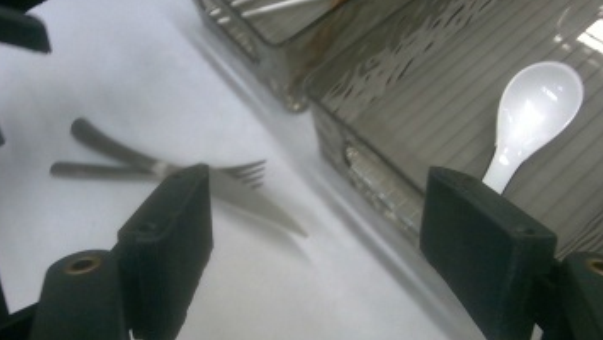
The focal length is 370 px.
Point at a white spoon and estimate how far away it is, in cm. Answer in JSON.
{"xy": [542, 97], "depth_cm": 23.5}
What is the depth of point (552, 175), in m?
0.232
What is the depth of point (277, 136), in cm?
28.1
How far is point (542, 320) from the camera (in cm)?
6.8
